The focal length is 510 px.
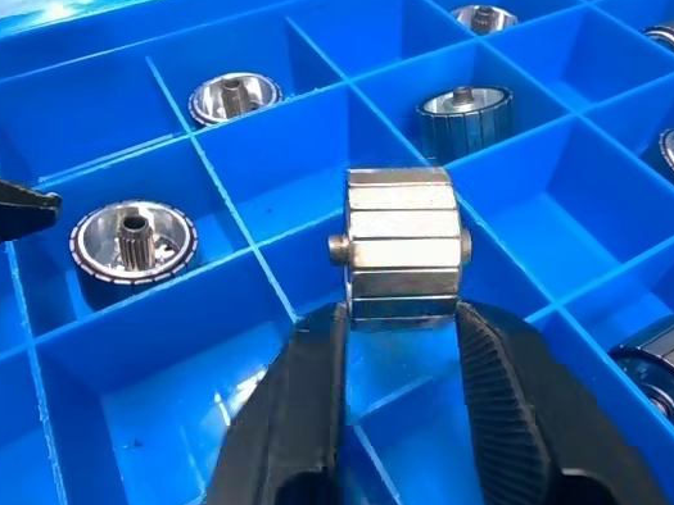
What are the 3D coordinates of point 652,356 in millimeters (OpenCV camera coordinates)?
(72, 24, 113)

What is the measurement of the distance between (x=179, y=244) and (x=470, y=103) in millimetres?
104

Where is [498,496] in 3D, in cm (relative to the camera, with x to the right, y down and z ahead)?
(2.3, 3.5, 7.2)

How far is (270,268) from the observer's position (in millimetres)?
129

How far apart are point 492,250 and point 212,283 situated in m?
0.069

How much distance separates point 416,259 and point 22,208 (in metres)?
0.079

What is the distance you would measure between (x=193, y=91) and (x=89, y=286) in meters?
0.079

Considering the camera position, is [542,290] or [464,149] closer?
[542,290]

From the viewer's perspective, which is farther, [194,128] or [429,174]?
[194,128]

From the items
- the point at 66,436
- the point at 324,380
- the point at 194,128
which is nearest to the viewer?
the point at 324,380

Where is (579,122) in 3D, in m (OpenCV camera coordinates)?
(0.072, -0.039, 0.150)

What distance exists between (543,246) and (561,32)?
86 millimetres

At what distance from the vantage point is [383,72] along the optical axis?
166mm

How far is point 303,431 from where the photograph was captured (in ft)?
0.208

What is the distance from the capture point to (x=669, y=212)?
13.5cm

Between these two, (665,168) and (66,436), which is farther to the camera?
(665,168)

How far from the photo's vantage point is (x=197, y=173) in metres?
0.154

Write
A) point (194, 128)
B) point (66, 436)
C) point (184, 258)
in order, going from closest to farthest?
point (66, 436) → point (184, 258) → point (194, 128)

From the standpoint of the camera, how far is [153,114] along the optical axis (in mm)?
182

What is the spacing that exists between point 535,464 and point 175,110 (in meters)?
0.141

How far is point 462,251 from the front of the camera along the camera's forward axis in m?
0.100

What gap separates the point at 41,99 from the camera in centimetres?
16.1

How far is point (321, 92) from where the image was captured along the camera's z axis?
0.520 ft
